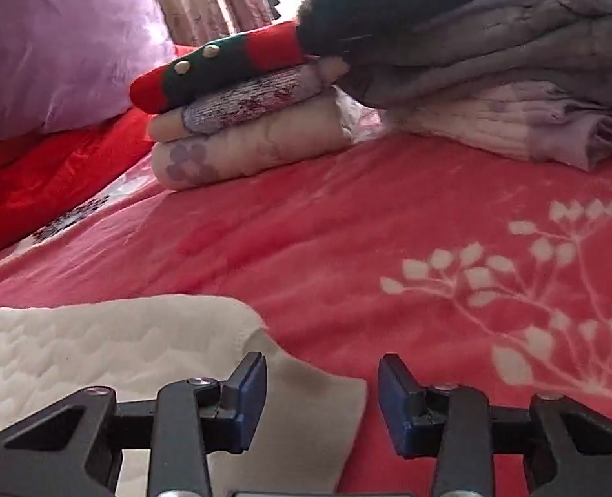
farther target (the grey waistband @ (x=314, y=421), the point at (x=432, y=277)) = point at (x=432, y=277)
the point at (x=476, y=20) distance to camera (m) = 0.277
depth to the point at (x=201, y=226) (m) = 0.377
